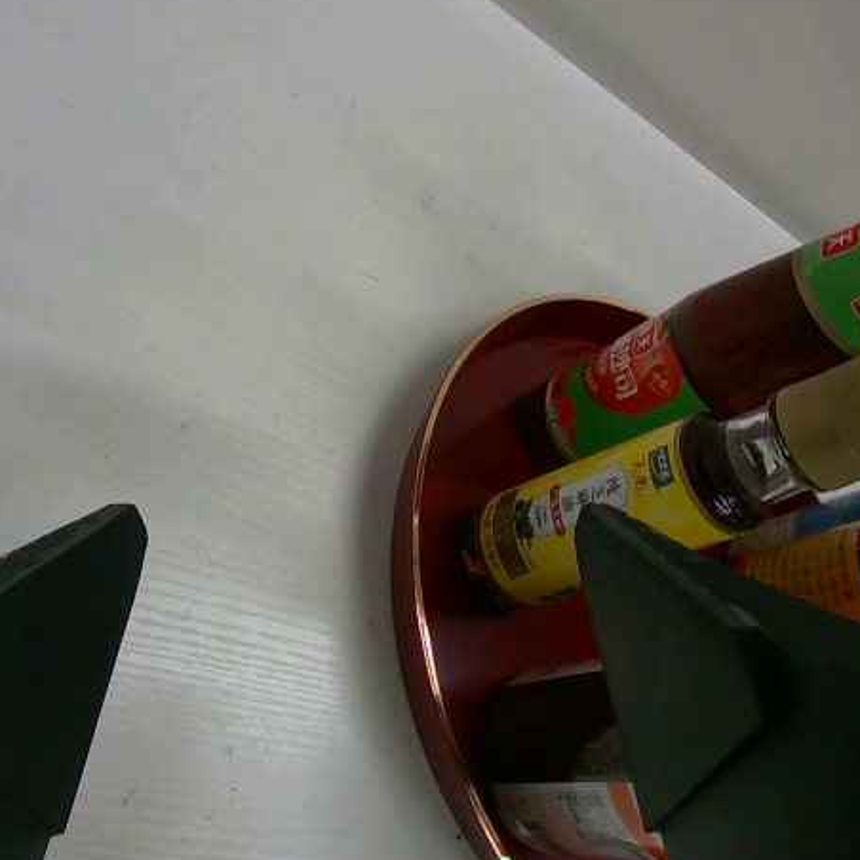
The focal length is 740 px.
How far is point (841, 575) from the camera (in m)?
0.266
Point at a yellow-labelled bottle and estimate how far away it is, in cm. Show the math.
Location: (701, 476)
Endpoints: (672, 425), (714, 543)
Size in pixels = √((714 - 672)² + (543 - 425)²) = 125 px
Actual size ≈ 3.6 cm
Distance = focal length · actual size / size in pixels = 740 · 3.6 / 125 = 21.3 cm
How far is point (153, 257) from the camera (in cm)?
26.2
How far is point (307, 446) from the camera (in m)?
0.268
